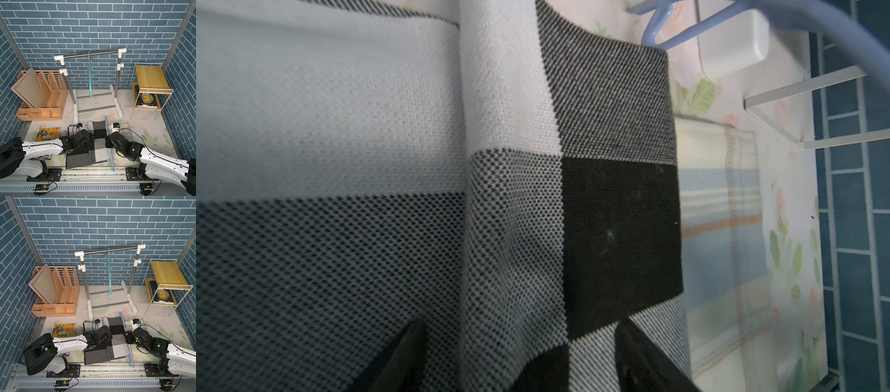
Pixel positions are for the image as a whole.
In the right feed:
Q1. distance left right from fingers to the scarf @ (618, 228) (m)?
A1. right by 0.053

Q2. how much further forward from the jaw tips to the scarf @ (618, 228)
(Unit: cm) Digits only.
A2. 5.0

